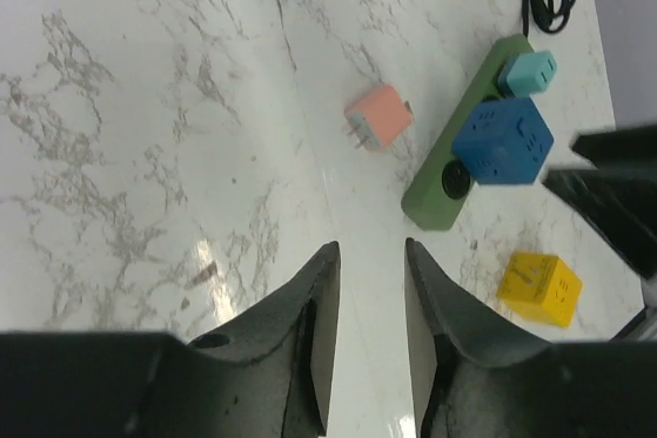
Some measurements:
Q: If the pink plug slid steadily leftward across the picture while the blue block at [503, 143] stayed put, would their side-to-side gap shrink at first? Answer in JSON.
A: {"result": "no"}
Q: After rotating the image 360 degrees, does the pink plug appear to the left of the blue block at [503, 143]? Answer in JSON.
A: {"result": "yes"}
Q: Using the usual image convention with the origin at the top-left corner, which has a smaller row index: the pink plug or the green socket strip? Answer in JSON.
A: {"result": "the pink plug"}
